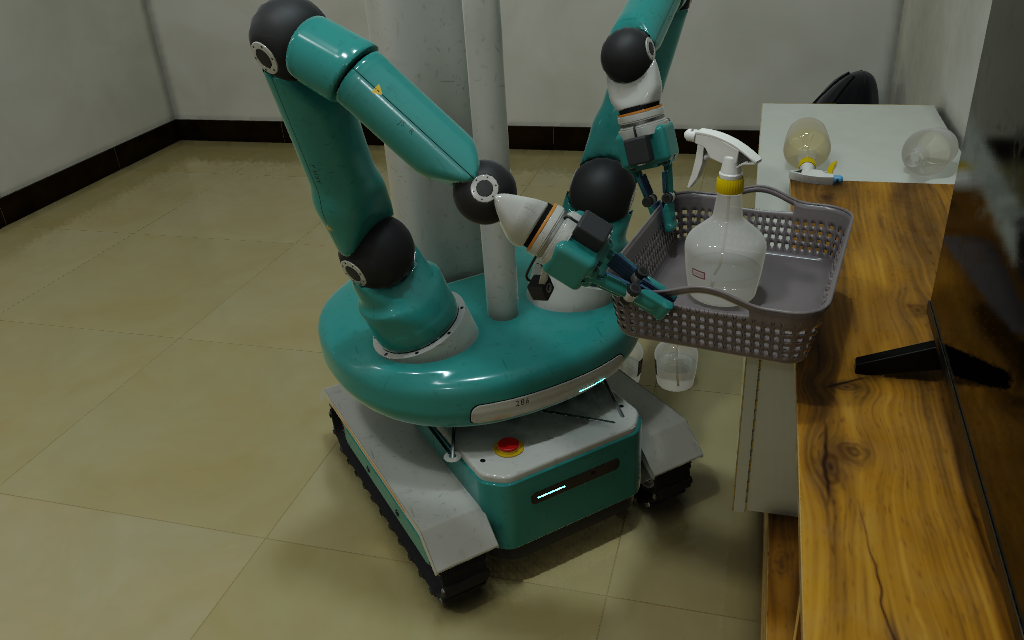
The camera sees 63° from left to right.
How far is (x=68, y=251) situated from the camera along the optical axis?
8.797 feet

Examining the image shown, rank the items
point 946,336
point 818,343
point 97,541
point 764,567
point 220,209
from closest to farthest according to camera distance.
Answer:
1. point 946,336
2. point 818,343
3. point 764,567
4. point 97,541
5. point 220,209

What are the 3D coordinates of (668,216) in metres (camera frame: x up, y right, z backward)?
(0.144, 0.218, -1.162)

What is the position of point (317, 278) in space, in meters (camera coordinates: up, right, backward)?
(0.119, -0.558, -2.389)

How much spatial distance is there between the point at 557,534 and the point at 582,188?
0.555 meters

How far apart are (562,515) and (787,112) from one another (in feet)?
4.265

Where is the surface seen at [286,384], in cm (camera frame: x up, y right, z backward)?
(-14.7, -51.4, -189.8)

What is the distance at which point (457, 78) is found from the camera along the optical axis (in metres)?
1.343

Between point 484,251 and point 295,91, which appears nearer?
point 295,91

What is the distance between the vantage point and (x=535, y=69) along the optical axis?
319.2 centimetres

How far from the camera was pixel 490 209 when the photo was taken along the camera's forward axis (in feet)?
2.986

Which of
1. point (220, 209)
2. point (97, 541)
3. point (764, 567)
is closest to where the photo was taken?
point (764, 567)

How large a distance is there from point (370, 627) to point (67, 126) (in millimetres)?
2680

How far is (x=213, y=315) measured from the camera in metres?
2.223

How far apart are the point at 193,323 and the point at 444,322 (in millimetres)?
1208

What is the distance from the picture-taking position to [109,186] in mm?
3246

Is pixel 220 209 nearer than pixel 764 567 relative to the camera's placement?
No

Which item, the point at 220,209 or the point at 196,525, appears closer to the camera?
the point at 196,525

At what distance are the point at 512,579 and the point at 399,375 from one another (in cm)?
39.3

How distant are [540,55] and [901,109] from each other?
4.834ft

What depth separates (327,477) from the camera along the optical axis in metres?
1.596

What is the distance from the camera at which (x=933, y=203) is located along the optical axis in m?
1.480

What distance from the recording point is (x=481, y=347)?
1267 millimetres
